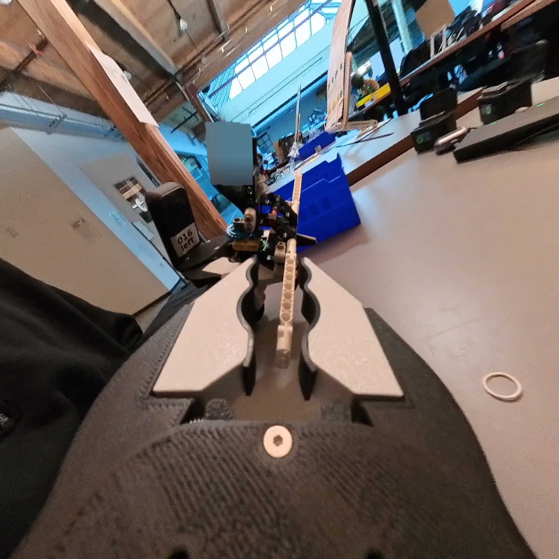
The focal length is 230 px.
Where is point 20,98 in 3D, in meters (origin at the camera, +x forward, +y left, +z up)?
(3.035, 3.351, 2.338)

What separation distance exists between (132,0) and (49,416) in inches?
199.97

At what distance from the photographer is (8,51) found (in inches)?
101.20

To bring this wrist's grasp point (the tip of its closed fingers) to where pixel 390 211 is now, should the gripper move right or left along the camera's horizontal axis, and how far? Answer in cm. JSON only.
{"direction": "right", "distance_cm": 18.8}

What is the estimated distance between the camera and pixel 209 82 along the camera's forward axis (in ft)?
16.17

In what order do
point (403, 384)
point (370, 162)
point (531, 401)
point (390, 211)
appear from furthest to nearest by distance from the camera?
1. point (370, 162)
2. point (390, 211)
3. point (531, 401)
4. point (403, 384)

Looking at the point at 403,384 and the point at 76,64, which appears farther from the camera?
the point at 76,64

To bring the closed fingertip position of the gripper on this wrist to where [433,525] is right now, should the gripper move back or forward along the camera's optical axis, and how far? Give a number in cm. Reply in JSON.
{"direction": "back", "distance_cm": 11.3}

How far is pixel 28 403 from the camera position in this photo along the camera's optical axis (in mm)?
218

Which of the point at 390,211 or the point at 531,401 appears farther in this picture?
the point at 390,211

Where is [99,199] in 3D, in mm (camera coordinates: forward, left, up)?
(3643, 2793, 1237)

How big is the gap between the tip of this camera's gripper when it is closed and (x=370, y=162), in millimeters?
623

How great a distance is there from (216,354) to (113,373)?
0.33 m

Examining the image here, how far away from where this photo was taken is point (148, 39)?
137.22 inches

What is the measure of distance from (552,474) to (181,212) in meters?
0.34

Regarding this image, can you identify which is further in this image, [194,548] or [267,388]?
[267,388]

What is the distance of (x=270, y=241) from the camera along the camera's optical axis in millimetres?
197

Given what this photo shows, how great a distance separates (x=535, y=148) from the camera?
12.17 inches

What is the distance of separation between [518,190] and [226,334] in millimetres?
359

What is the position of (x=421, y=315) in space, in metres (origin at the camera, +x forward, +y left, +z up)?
(0.206, -0.125, -0.032)

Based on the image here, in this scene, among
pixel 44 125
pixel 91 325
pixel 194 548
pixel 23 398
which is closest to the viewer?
pixel 194 548

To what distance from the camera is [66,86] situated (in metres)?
3.24

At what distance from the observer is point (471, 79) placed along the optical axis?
2.11 m

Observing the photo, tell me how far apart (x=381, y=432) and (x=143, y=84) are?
6.35 metres

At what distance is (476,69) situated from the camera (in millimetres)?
2301

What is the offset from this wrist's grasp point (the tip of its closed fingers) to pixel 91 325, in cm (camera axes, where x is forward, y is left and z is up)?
(19.1, 27.5, -8.2)

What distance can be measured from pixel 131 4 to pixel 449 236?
5.11 metres
